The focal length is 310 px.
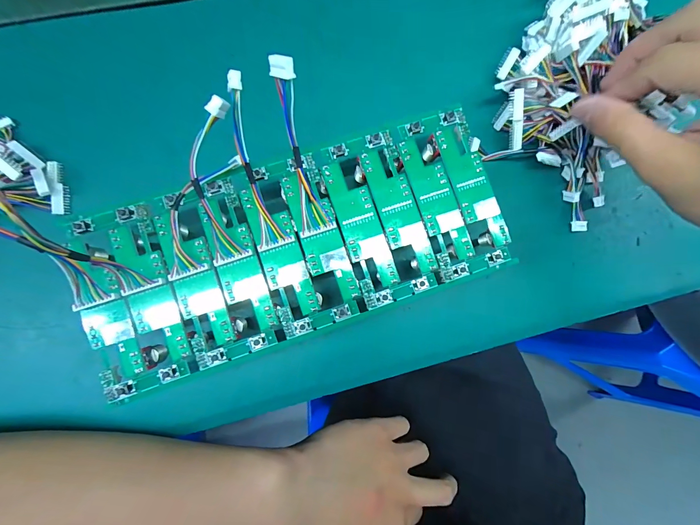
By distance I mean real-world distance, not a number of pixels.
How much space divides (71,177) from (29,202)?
0.032 m

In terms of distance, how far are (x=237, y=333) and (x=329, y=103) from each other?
17.0 cm

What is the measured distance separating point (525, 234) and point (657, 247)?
4.28 inches

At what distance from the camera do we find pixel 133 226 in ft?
0.586

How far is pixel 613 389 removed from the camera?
855 mm

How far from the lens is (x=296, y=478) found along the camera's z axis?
20.2 centimetres

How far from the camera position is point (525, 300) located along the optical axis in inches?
9.34

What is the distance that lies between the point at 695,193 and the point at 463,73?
0.173 metres

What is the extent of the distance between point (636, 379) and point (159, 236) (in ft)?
3.910

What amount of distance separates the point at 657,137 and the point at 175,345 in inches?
11.20

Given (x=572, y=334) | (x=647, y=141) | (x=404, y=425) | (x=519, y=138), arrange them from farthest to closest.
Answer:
(x=572, y=334) > (x=404, y=425) > (x=519, y=138) > (x=647, y=141)

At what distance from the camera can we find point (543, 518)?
0.953 feet

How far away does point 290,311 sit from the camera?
7.15 inches

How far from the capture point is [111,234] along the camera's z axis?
0.577 feet

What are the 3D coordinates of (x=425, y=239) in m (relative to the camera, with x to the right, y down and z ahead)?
(0.047, -0.014, 0.194)

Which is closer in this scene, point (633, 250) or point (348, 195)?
point (348, 195)

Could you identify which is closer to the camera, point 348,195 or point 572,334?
point 348,195

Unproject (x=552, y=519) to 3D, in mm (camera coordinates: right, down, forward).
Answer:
(189, 241, 294)

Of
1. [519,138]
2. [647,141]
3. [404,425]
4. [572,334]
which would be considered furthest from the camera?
[572,334]

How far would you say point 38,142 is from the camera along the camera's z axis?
22.0cm

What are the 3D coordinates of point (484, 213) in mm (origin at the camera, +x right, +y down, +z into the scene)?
(85, -31, 197)

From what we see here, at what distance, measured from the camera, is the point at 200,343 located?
178mm

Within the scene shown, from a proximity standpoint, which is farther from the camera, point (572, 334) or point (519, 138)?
point (572, 334)
